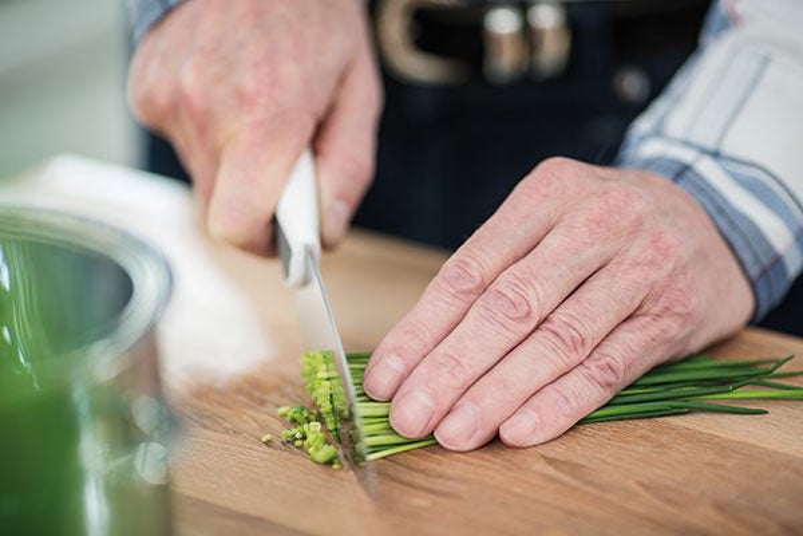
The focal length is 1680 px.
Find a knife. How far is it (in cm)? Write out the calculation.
Pixel: (316, 299)
Endpoints: (295, 165), (370, 492)
Size in pixels = √((370 − 295)² + (492 − 165)²) = 335 px
Physical size ≈ 15.0 cm
Depth = focal length × physical size ÷ size in pixels = 1680 × 15.0 ÷ 335 = 75.2 cm
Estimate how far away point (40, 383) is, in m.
0.54
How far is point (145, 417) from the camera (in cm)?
57.3
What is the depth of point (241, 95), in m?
0.82
